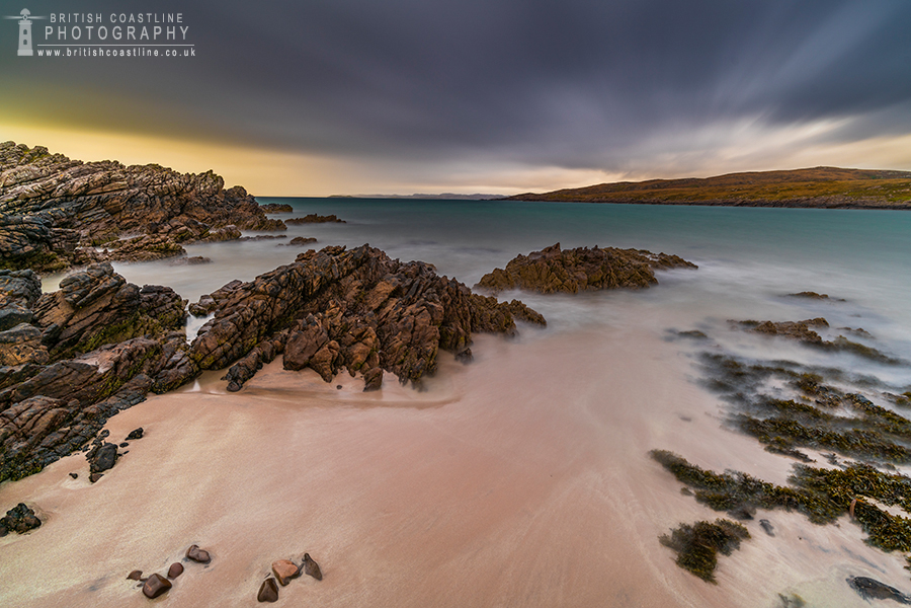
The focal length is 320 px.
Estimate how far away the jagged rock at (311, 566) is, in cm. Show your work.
Endpoints: (307, 552), (318, 580)
True span ≈ 33.1 cm
Apparent span = √((318 - 307)² + (580 - 552)²) = 30 px
Distance from the camera = focal length × true span / apparent span = 320 × 33.1 / 30 = 353.1 cm
